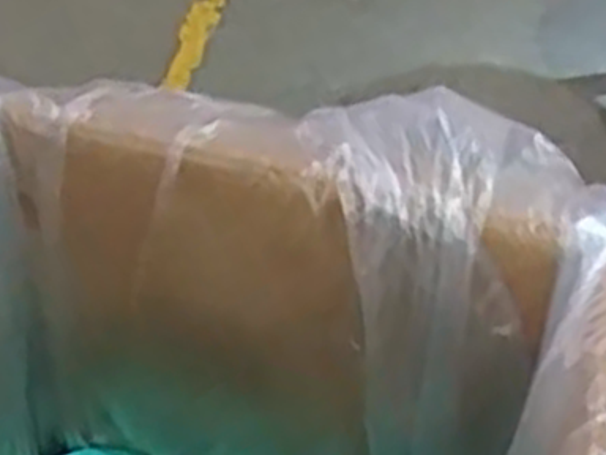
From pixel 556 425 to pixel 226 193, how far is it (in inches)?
8.58

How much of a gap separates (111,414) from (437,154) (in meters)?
0.394

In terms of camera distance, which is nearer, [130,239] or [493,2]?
[130,239]

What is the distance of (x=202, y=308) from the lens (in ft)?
2.538

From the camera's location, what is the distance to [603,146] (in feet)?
5.181

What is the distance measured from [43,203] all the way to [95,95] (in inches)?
2.91

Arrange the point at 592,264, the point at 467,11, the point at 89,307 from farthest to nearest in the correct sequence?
the point at 467,11 > the point at 89,307 > the point at 592,264

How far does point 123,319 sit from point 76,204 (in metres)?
0.107

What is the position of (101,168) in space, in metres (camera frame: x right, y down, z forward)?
(-0.111, -0.033, 0.699)

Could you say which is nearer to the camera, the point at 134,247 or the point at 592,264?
the point at 592,264

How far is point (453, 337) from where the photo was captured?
0.709m

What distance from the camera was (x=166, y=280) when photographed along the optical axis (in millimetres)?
762

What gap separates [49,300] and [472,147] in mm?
297

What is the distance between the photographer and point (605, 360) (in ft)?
1.962

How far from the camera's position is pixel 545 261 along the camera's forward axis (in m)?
0.659

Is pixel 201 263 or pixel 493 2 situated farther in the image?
pixel 493 2

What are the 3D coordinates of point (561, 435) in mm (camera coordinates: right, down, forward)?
(123, 99, 595)

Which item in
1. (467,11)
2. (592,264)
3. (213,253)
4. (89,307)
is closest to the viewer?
(592,264)

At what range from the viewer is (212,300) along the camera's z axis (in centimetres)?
76.5

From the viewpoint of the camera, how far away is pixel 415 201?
2.173 ft

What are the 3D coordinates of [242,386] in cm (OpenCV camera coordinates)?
(-3.9, 10.2, 82.1)

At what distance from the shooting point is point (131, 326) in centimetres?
81.2

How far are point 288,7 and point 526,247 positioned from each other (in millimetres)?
1142
